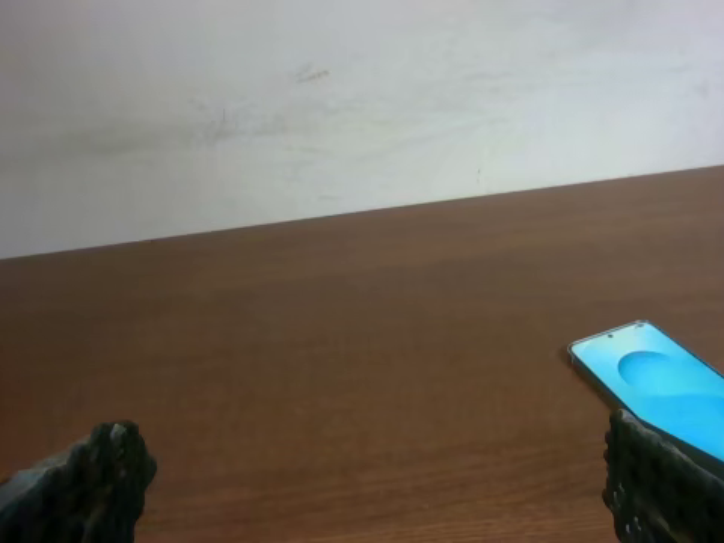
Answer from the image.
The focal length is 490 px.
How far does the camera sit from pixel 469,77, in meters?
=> 0.55 m.
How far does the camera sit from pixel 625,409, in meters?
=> 0.30 m.
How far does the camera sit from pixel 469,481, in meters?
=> 0.27 m.
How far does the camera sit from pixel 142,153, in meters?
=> 0.59 m.
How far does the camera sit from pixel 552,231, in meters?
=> 0.51 m.
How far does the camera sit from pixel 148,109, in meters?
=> 0.56 m.
